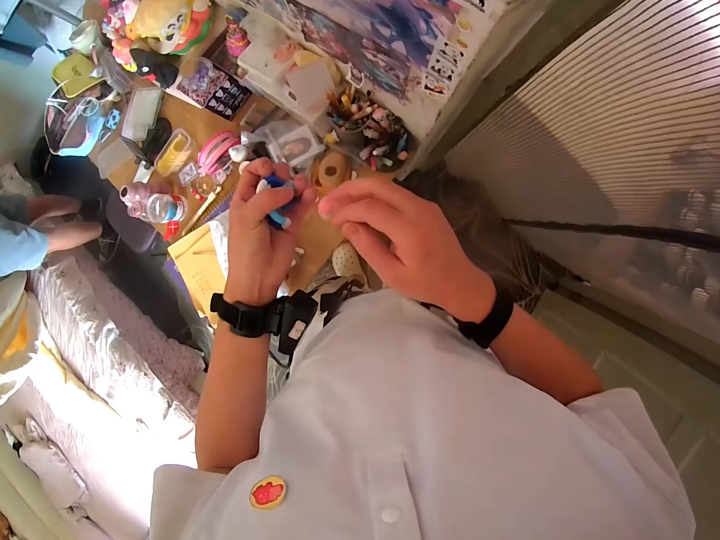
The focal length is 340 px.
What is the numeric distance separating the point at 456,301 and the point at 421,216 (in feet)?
0.28

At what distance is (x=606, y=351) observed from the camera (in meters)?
0.81

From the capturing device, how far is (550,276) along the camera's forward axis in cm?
133.2

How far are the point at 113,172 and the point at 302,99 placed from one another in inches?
22.38

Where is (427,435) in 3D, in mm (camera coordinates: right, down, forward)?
(45, 114, 213)

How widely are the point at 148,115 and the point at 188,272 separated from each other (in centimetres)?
40.3

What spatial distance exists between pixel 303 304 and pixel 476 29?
11.71 inches

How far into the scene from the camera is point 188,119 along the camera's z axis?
0.67 meters

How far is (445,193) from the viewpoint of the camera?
137.3 cm

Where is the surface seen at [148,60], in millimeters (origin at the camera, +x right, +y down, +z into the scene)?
(-392, -384, 449)

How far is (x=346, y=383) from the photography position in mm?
285

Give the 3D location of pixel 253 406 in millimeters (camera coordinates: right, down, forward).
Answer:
(-120, 148, 344)

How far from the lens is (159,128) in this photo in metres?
0.68

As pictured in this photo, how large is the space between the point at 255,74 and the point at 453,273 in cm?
48.2

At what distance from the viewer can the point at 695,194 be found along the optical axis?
962 mm

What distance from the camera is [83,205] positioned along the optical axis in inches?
51.99

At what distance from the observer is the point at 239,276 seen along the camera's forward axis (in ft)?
1.07
